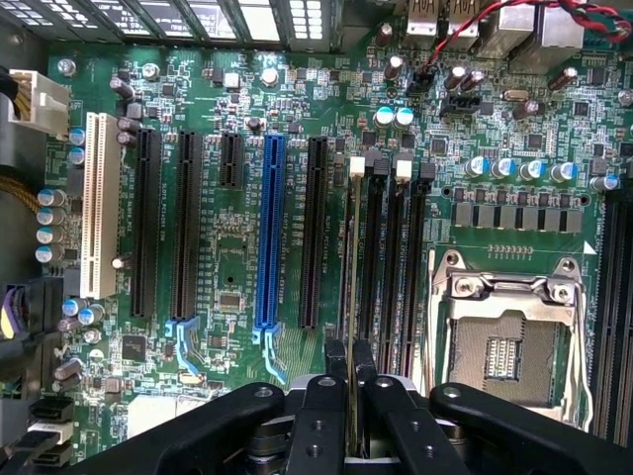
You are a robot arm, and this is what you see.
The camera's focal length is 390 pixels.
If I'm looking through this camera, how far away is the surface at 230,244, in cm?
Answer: 19.2 cm
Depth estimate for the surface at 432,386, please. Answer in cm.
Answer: 18.7 cm
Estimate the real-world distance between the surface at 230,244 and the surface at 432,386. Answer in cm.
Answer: 12.0 cm
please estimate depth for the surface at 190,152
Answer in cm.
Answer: 18.3 cm
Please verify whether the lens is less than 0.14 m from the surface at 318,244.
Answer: no
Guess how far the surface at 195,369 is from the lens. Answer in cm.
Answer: 18.0 cm
